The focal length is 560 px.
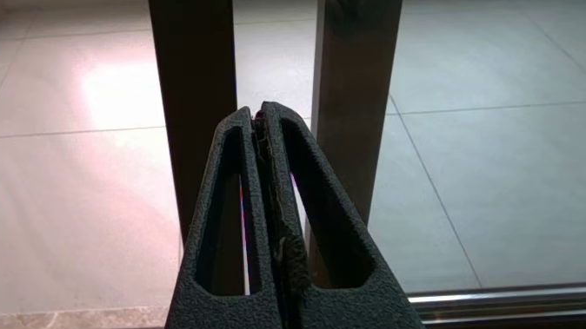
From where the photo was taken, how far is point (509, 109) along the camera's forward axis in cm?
171.8

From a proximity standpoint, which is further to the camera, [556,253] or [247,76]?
[247,76]

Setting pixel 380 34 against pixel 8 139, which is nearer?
pixel 380 34

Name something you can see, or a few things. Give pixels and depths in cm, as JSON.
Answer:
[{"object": "door stile", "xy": [183, 0], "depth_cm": 56.5}]

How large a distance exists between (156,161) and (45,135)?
1.242ft

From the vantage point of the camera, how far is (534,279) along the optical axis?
51.20 inches

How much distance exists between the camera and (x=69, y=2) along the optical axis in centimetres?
231.6

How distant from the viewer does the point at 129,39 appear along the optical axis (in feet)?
6.77

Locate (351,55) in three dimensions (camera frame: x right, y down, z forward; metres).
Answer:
(0.066, -0.130, 0.676)

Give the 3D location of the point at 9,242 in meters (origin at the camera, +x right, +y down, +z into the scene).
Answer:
(-0.685, 0.190, 1.277)

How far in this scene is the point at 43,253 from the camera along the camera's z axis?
1258 millimetres

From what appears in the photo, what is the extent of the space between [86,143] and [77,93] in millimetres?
294

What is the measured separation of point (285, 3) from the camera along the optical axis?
85.16 inches

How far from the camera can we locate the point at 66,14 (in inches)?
88.06

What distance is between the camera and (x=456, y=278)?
1286 millimetres

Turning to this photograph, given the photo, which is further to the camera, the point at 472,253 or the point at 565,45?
the point at 565,45

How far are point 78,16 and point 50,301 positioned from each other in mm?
1451

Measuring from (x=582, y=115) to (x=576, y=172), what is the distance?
252 mm
